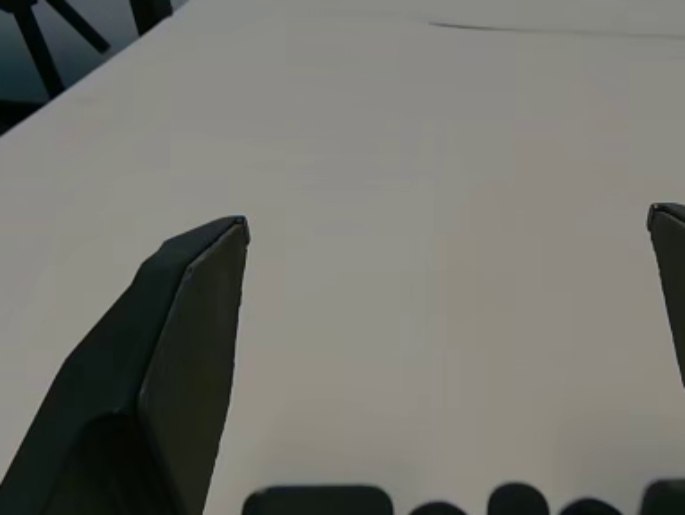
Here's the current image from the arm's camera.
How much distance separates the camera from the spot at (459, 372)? I'd say 0.212 metres.
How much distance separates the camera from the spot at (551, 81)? I'd say 0.361 metres.
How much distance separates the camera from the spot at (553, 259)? I'd say 0.249 metres.
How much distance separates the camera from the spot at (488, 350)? I'd say 0.217 metres.
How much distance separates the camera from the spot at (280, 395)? I'd say 0.212 metres.
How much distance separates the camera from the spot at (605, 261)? I'd say 0.245 metres.
